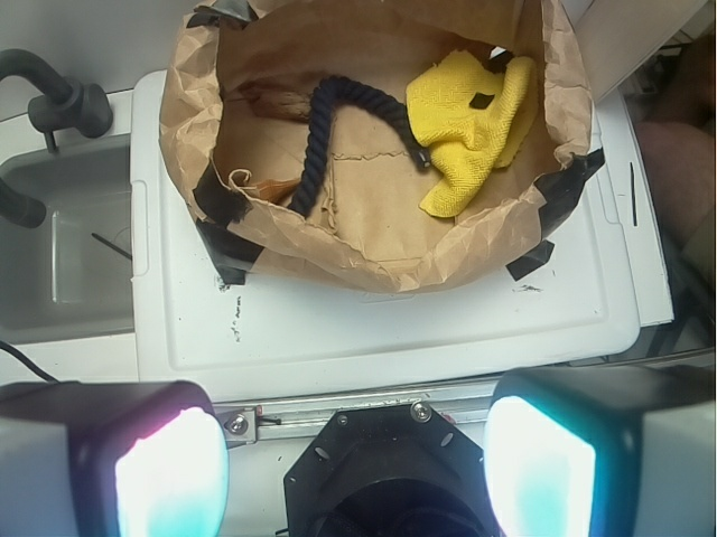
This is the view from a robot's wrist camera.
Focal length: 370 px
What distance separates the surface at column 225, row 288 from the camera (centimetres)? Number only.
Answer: 31
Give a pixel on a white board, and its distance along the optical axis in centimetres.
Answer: column 381, row 329, 30 cm
